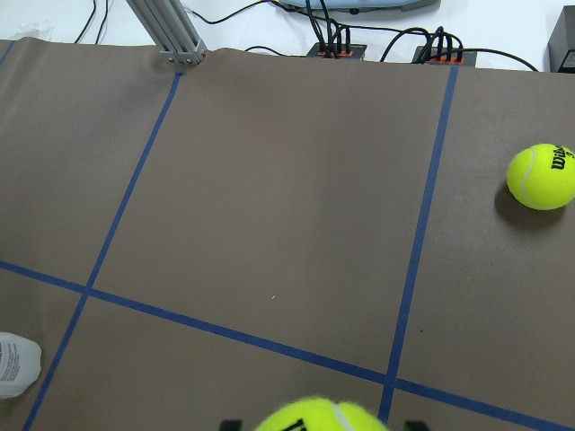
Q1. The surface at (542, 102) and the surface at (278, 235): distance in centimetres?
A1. 35.6cm.

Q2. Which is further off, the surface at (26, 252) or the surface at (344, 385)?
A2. The surface at (26, 252).

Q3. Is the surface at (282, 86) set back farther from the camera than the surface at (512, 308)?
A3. Yes.

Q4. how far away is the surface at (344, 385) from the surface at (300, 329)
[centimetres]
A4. 7.4cm.

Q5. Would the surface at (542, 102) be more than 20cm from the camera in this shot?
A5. Yes.

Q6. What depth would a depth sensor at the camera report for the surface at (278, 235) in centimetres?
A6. 51.1cm.

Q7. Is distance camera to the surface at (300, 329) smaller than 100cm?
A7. Yes.

